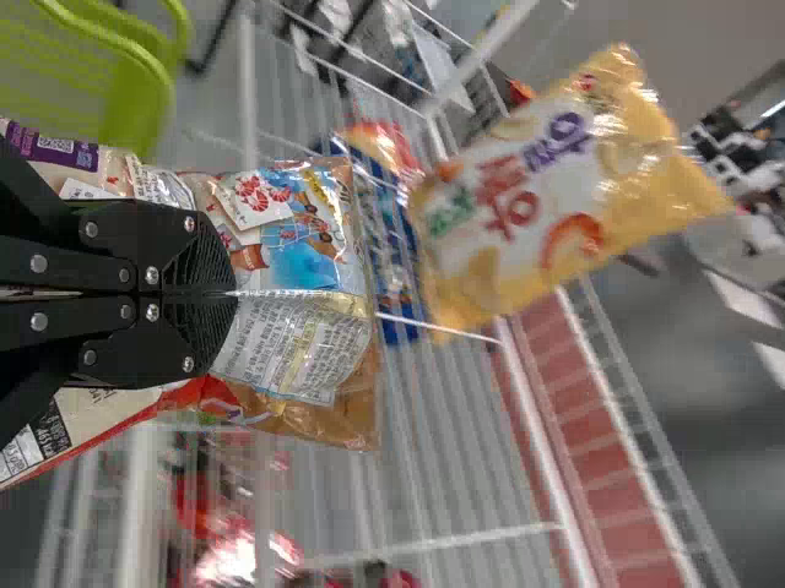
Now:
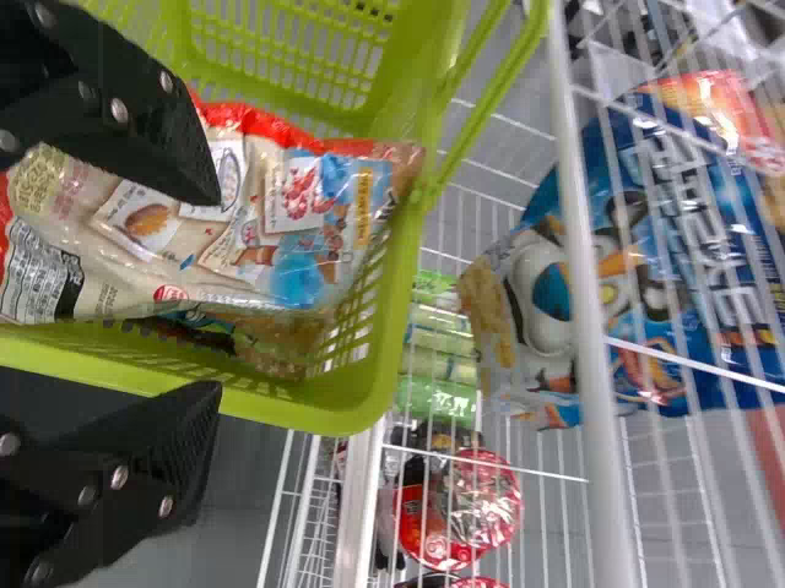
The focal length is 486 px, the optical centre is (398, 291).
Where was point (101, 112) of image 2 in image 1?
on the gripper
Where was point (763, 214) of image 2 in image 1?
[406, 218]
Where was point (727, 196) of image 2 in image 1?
[386, 207]
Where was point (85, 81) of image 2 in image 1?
on the gripper
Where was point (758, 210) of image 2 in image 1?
[404, 215]
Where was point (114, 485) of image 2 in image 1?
on the gripper
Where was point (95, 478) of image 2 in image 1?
on the gripper
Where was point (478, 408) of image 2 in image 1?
hidden
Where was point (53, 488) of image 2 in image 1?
on the gripper
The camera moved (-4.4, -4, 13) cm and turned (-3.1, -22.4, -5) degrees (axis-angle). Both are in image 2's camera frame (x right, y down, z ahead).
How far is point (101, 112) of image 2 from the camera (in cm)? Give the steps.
In image 1: it moves with the camera, so can't triangulate
Depth by eye ~ 9.7 cm
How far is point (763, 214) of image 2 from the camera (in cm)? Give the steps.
In image 1: (406, 218)
Lens distortion: small
With the camera's turn undone = (406, 218) rotated by (3.1, 22.4, 5) degrees = (617, 193)
Shift in x = 617 - 763 = -146 px
Pixels from centre = 617 - 398 = 219 px
Depth = (focal length * move right - pixels from centre * move ahead) / shift = (486 * (-4.4) - 219 * 13) / (-146) = (-2138.4 - 2847) / (-146) = -4985.4 / (-146) = 34.1 cm
